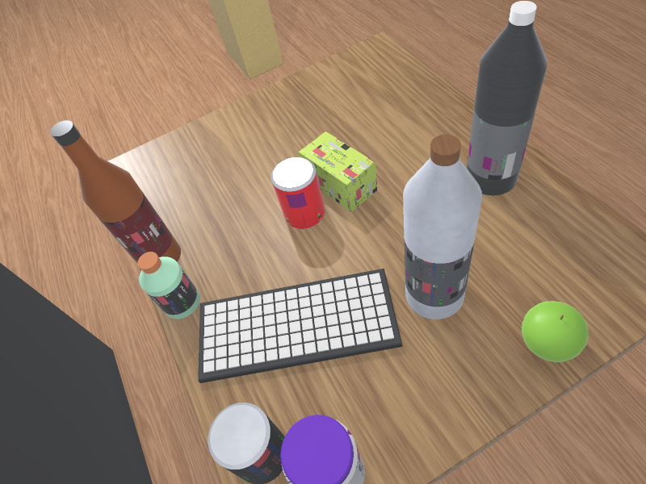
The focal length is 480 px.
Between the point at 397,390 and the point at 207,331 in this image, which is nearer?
the point at 397,390

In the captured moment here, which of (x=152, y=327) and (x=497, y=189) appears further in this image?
(x=152, y=327)

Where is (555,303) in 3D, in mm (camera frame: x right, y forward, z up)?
(304, 631, -81)

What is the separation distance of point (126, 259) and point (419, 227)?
140.9cm

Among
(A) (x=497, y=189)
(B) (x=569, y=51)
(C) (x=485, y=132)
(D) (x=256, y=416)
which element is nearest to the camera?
(D) (x=256, y=416)

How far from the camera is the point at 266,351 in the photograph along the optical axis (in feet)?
2.323

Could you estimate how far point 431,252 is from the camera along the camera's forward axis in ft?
1.883

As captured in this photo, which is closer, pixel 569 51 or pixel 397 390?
pixel 397 390

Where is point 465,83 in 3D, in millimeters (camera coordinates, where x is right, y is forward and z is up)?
(581, 1966, 646)

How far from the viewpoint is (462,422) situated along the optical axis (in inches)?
24.71

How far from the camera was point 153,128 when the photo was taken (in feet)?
6.908

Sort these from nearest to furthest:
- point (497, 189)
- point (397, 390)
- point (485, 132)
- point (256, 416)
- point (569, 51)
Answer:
1. point (256, 416)
2. point (397, 390)
3. point (485, 132)
4. point (497, 189)
5. point (569, 51)

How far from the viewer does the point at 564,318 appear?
0.611m

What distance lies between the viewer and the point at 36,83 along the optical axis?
8.078 ft

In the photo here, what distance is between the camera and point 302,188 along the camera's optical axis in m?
0.762

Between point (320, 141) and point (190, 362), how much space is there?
43.4cm

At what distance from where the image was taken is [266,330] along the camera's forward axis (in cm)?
72.8

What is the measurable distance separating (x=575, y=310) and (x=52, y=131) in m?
0.712

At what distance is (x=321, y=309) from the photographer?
734 millimetres

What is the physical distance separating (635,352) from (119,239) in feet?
4.190

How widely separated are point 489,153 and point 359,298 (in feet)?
0.999

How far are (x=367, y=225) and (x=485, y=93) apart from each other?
282 mm

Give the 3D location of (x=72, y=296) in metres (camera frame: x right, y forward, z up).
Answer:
(-0.855, 1.645, -0.186)
